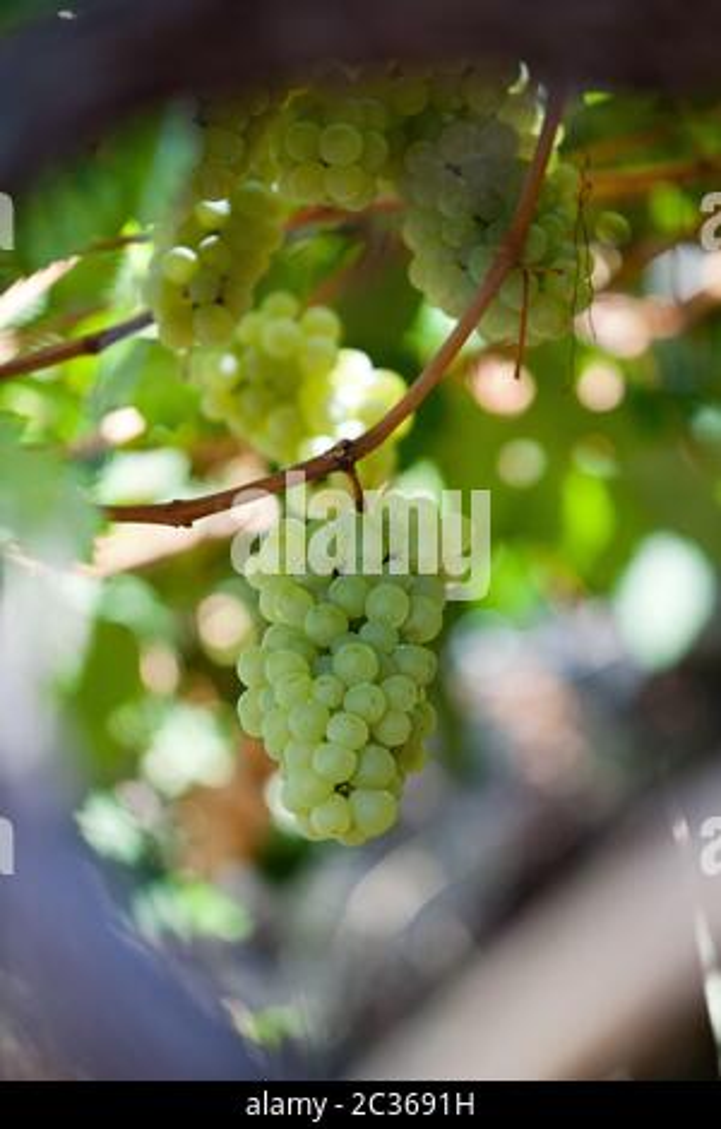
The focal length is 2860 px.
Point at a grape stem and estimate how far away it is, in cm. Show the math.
Location: (416, 390)
Edge pixels: (152, 524), (561, 116)
Size in pixels = √((561 − 152)² + (524 − 116)²) = 578 px
Actual size ≈ 27.0 cm
Depth = focal length × actual size / size in pixels = 2860 × 27.0 / 578 = 133.6 cm
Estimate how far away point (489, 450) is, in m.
2.01
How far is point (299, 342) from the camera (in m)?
1.62
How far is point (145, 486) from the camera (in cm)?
196.4
